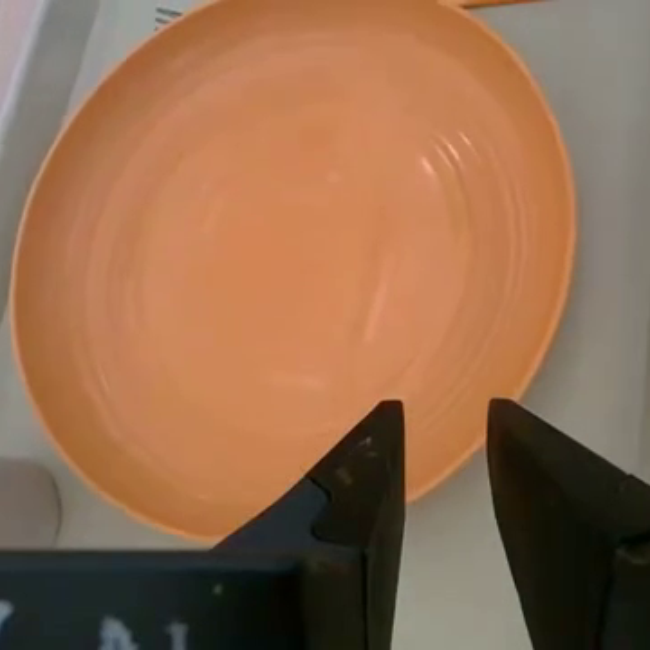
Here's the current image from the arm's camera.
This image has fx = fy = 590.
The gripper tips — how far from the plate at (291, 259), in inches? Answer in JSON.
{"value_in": 7.1}

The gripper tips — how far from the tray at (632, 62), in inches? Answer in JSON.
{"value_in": 8.9}

